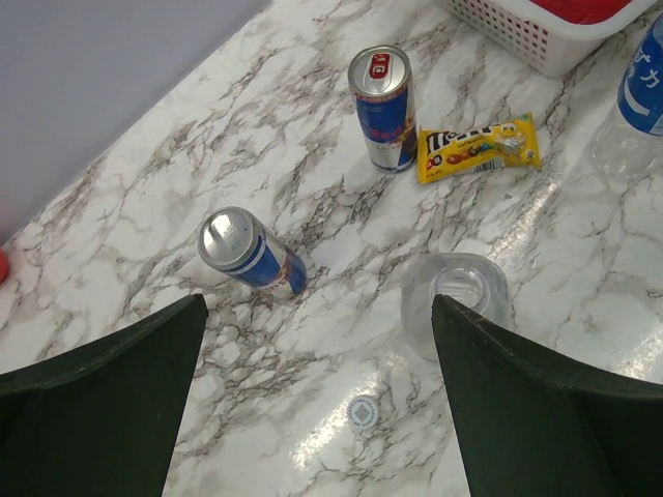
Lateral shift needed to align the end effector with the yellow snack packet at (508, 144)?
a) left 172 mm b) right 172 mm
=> b
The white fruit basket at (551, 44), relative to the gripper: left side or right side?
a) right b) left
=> a
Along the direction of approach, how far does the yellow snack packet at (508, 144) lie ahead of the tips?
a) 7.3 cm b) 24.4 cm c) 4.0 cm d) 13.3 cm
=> b
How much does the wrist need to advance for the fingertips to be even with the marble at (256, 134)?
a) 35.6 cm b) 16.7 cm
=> a
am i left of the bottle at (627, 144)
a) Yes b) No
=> a
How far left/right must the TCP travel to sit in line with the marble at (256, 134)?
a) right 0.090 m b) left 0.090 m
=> b
